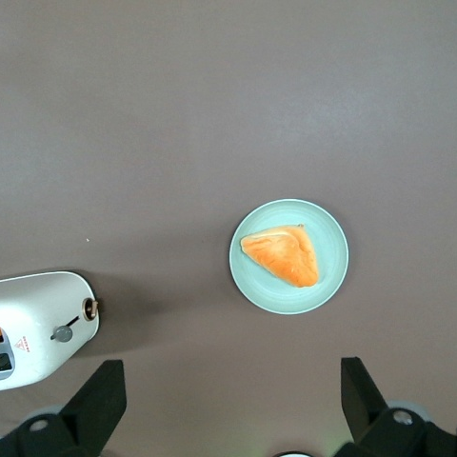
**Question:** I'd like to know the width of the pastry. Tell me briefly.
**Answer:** About 0.096 meters, judging by the image.

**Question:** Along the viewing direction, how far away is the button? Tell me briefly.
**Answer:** The button sits about 0.516 meters away.

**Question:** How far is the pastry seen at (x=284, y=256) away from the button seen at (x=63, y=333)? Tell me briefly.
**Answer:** About 0.343 meters, straight-line.

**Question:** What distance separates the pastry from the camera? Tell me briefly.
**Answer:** It's 0.593 meters away.

